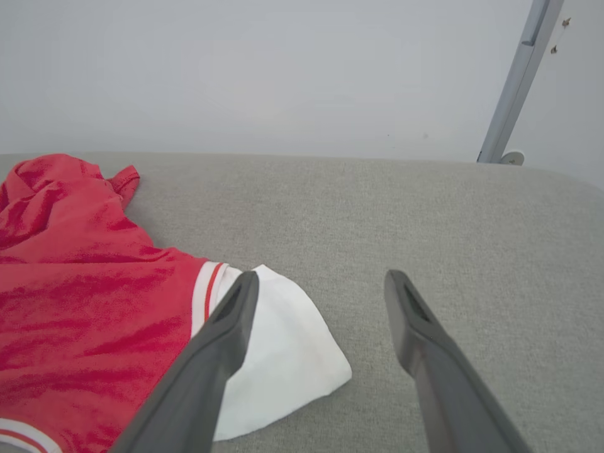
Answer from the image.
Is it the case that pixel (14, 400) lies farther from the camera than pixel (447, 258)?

No.

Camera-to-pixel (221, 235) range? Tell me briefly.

Around 13.0 in.

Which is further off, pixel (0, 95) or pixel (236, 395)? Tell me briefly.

Probably pixel (0, 95).

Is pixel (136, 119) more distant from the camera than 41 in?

No.

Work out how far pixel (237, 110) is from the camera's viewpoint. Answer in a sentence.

I'd say 22.2 in.

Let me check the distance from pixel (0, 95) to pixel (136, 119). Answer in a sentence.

My estimate is 10.5 in.

